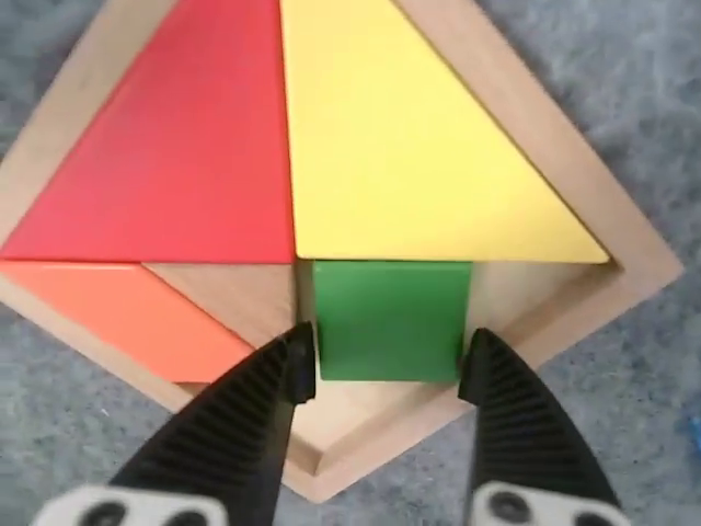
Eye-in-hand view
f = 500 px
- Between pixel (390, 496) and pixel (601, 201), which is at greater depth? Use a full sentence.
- Between pixel (390, 496) and pixel (601, 201), the more distant from the lens is pixel (390, 496).
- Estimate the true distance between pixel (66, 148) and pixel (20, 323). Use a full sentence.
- The actual distance between pixel (66, 148) and pixel (20, 323) is close to 6.2 cm.
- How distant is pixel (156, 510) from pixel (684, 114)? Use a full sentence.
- The real-world distance between pixel (684, 114) and pixel (156, 510) is approximately 12.1 cm.
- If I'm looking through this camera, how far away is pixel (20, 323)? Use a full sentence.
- The z-distance from the camera to pixel (20, 323) is 13.8 cm.
